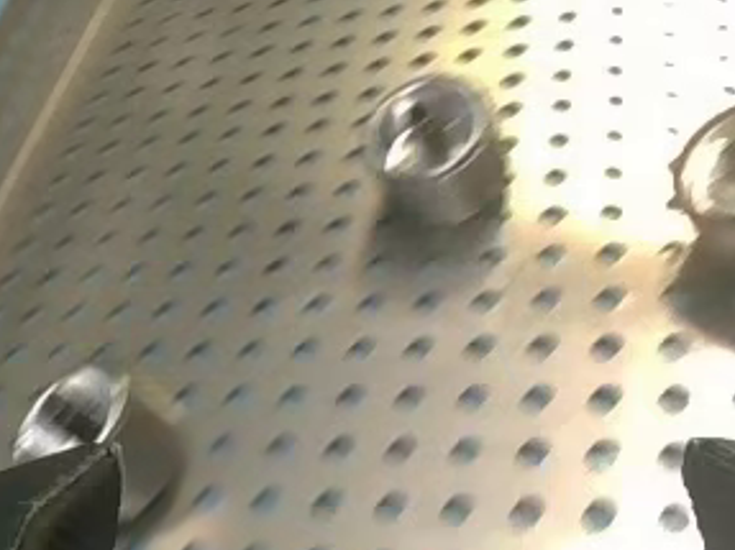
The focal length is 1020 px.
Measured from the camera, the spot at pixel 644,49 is 30.4 centimeters away.
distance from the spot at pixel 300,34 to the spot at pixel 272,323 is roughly 13.1 centimeters
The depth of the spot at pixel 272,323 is 26.5 centimeters.
